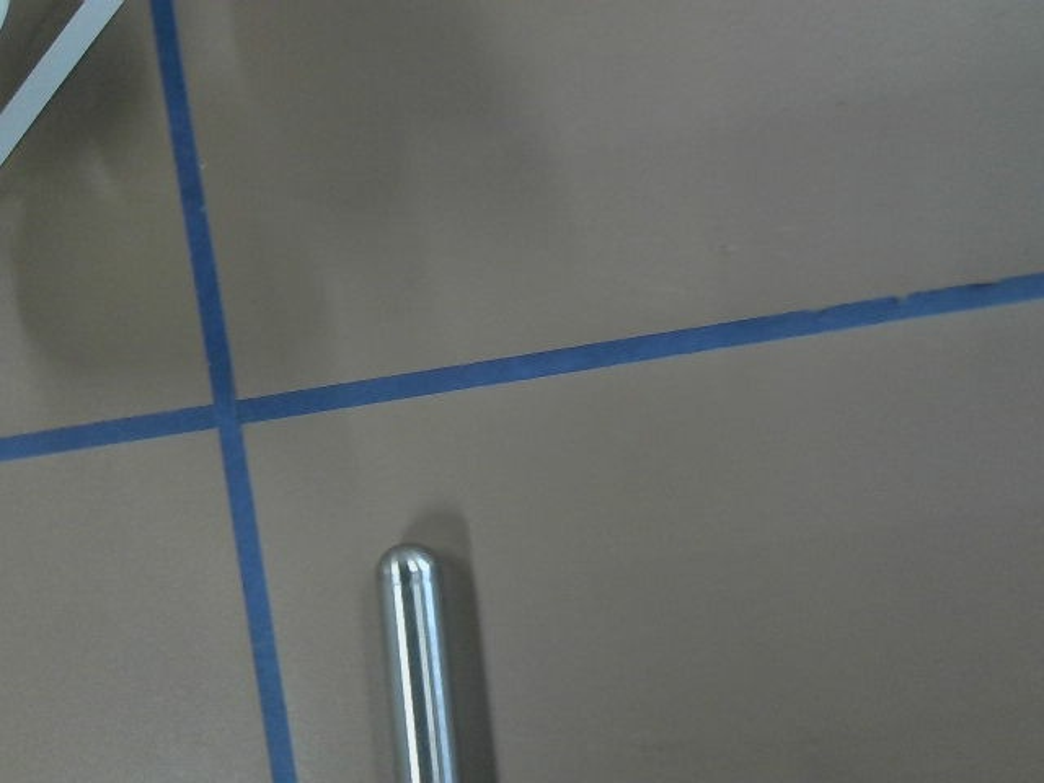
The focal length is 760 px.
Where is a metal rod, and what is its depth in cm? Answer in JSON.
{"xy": [415, 640], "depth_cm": 28.3}
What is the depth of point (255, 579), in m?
0.302
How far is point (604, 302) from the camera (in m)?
0.294
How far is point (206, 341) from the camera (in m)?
0.304
